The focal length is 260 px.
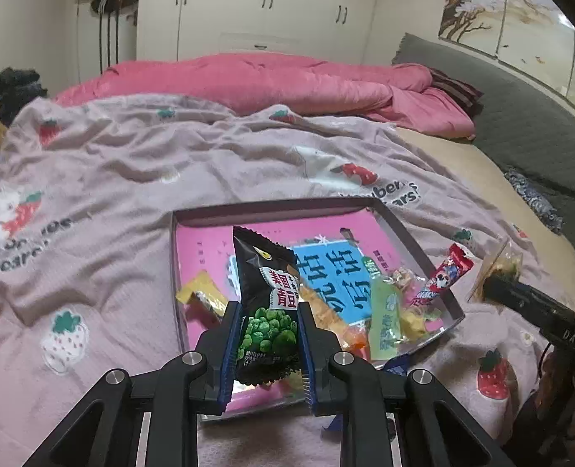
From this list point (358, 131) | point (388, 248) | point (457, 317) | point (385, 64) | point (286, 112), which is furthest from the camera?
point (385, 64)

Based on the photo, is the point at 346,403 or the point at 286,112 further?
the point at 286,112

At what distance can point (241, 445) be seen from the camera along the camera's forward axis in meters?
0.148

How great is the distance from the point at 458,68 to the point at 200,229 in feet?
6.409

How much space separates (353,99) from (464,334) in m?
0.807

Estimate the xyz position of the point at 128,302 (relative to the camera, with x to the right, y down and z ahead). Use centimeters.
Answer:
(-15.6, 6.8, 21.3)

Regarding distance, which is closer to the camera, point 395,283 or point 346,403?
point 346,403

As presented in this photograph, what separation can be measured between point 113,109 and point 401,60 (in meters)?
2.180

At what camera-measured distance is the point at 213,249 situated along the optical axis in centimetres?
28.4

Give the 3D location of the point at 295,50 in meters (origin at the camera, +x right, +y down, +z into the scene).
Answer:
(0.110, -1.894, 2.183)

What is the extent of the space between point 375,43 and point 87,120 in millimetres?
3007

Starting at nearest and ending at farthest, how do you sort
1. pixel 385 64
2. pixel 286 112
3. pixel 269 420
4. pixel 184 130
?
1. pixel 269 420
2. pixel 184 130
3. pixel 286 112
4. pixel 385 64

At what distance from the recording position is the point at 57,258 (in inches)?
7.88

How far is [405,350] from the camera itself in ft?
0.743

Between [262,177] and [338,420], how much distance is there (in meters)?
0.353

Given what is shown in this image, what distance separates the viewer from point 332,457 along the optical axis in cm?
15.1

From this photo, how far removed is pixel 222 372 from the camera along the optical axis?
0.237ft

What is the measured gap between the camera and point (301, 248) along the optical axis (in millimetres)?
313

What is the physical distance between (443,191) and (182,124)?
568 millimetres

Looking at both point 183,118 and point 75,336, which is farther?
point 183,118

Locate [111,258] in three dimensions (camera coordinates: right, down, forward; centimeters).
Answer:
(-18.9, 2.6, 23.0)

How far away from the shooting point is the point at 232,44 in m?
1.942

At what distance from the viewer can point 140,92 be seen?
0.505m
